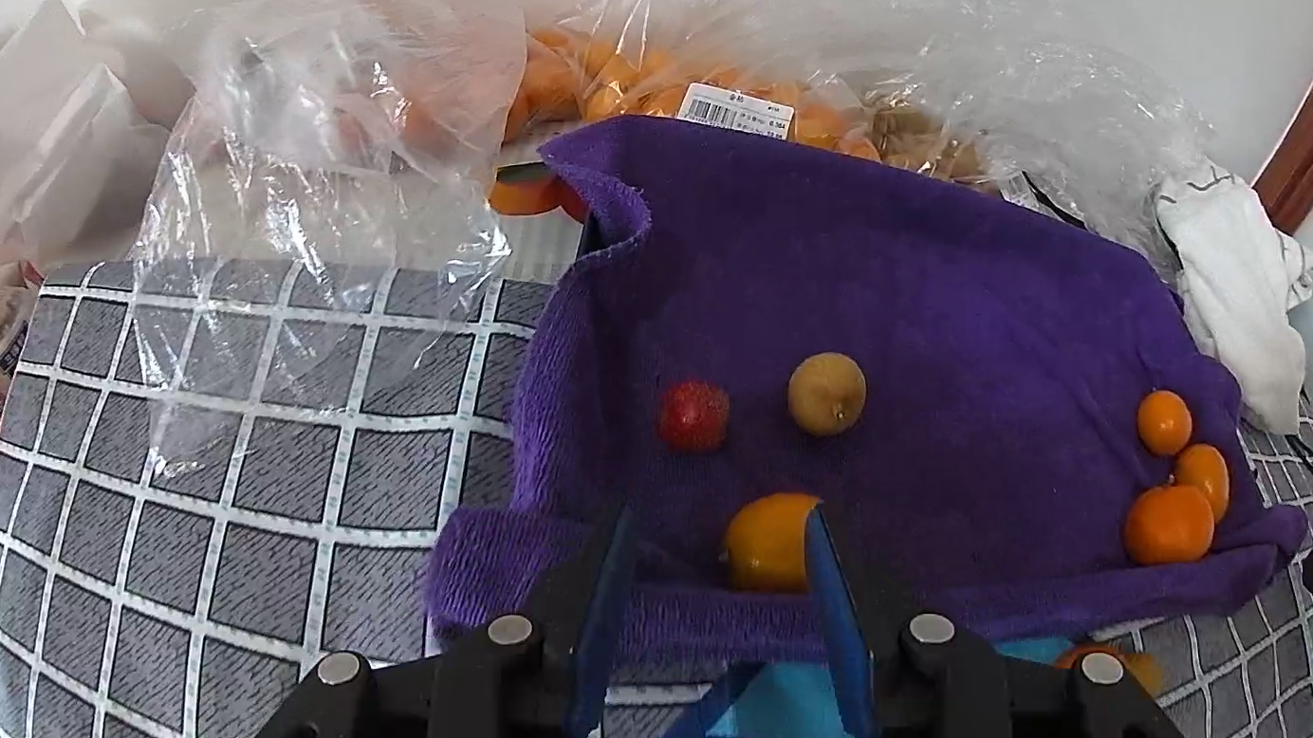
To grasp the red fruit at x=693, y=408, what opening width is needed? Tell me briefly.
Maybe 20 mm.
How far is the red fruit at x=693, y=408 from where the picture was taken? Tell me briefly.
Depth: 173 mm.
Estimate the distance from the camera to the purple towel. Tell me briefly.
It's 256 mm away.
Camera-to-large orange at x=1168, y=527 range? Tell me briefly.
Roughly 173 mm from the viewpoint.
